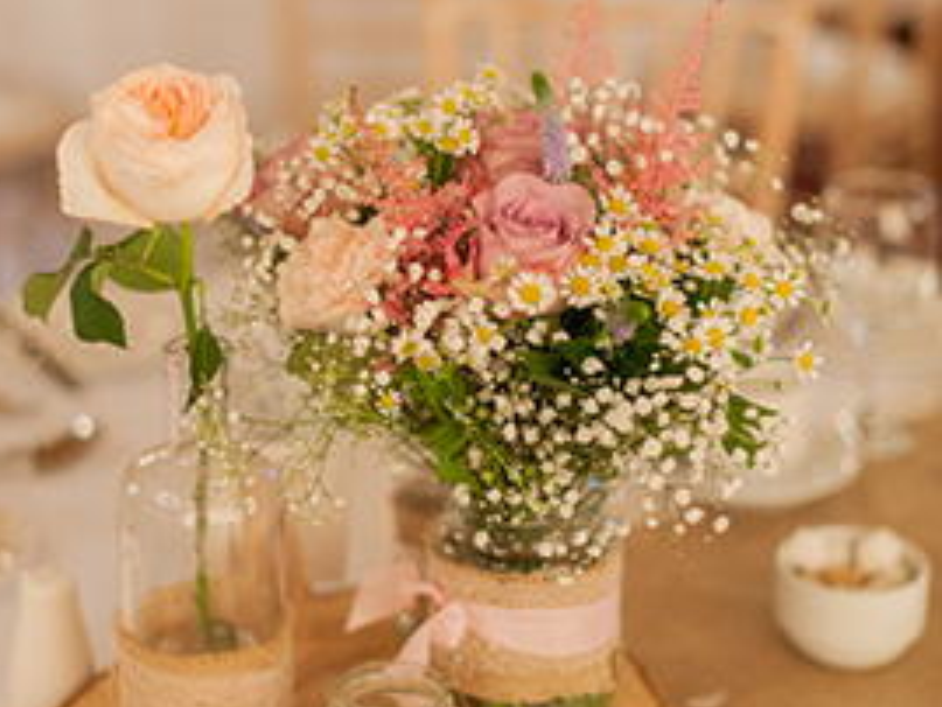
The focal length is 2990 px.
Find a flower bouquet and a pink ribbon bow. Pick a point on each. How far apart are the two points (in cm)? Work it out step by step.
Flower bouquet: pixel (534, 348), depth: about 128.8 cm
Pink ribbon bow: pixel (485, 617), depth: about 134.8 cm
Offset across the image: about 12.3 cm
Depth offset = 134.8 - 128.8 = 6.0 cm
Total distance = sqrt(offset across the image^2 + depth offset^2) = sqrt(12.3^2 + 6.0^2) = 13.7 cm
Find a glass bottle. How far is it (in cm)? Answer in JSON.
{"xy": [201, 614], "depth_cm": 137.4}
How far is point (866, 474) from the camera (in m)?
1.768
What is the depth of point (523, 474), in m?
1.296
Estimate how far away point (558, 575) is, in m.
1.345
